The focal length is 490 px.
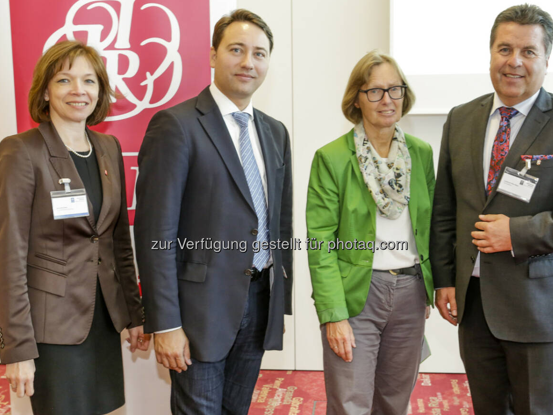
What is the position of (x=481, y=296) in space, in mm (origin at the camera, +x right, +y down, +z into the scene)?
(761, 331, 1791)

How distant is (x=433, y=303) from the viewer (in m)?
2.00

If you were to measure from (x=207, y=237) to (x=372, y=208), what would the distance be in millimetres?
619

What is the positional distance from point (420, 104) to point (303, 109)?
80cm

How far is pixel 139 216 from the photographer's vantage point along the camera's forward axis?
1.65 meters

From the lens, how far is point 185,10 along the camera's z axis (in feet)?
7.42

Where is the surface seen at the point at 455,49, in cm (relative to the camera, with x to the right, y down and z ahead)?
(110, -97, 298)

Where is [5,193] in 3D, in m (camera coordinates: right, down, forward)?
(-0.88, -0.05, 1.60)

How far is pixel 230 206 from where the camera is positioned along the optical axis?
1.68m

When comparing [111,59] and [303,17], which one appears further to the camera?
[303,17]

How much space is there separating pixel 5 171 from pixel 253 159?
828 mm

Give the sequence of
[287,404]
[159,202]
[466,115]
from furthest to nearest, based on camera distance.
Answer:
[287,404] > [466,115] > [159,202]

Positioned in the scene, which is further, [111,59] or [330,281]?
[111,59]

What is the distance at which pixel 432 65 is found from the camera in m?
3.01

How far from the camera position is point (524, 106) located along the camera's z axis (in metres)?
1.75

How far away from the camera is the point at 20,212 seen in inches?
63.8

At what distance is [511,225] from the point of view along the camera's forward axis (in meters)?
1.66

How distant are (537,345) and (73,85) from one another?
192 centimetres

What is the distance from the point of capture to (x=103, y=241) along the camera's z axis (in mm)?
1805

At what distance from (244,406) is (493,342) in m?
0.99

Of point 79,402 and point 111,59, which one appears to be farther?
point 111,59

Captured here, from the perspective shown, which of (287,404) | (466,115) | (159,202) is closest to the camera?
(159,202)

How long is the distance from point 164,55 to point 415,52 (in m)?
1.58
